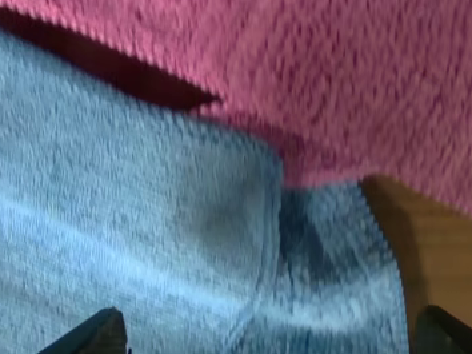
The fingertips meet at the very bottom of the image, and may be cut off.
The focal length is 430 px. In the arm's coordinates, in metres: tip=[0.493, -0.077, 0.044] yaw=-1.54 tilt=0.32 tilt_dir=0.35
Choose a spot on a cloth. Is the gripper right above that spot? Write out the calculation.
Cloth: at (50, 202)
Spot straight below the gripper: (277, 277)
Error right in the image: about -0.070 m
Error up in the image: about 0.023 m
Image right, in the arm's axes = (cos(yaw), sin(yaw)) = (cos(-1.54), sin(-1.54)) = (0.031, -1.000)
Image up, in the arm's axes = (-sin(yaw), cos(yaw)) = (1.000, 0.031)
Move = error right * image right + error up * image up = -0.070 * (0.031, -1.000) + 0.023 * (1.000, 0.031) = (0.021, 0.071) m
Target = tip + move = (0.493, -0.077) + (0.021, 0.071) = (0.514, -0.006) m
Length of the move = sqrt(0.021^2 + 0.071^2) = 0.074 m
Lined up (within 0.02 m)? 0.074 >= 0.02, so no
